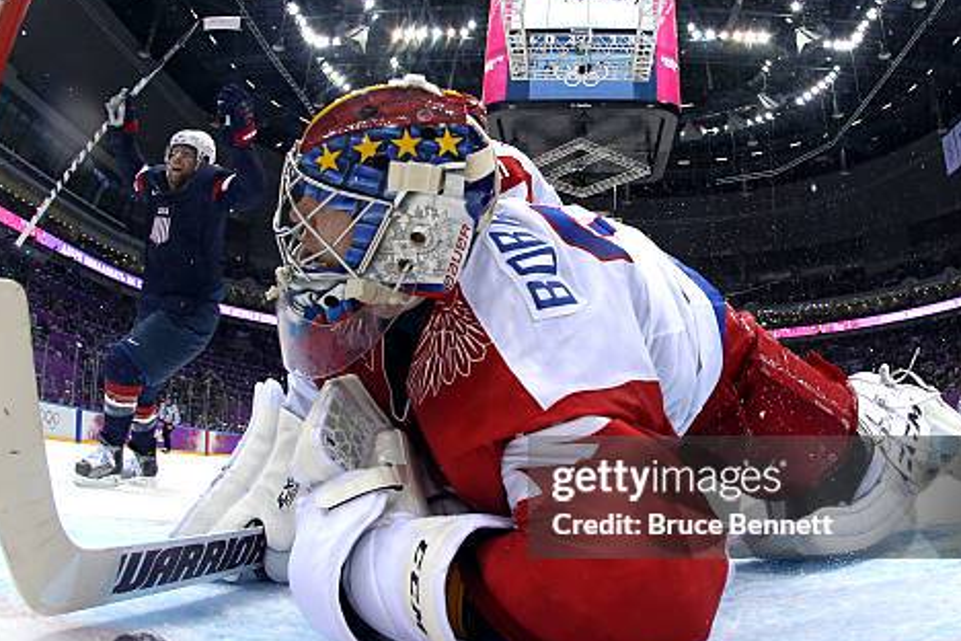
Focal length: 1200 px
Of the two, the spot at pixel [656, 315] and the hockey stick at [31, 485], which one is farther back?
the spot at pixel [656, 315]
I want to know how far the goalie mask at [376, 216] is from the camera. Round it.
1.4 meters
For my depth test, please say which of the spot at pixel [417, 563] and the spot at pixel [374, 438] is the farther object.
the spot at pixel [374, 438]
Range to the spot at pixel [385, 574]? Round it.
1.3 meters
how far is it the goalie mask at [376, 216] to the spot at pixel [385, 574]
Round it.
0.4 meters
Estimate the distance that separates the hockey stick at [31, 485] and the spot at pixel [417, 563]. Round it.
0.4 meters
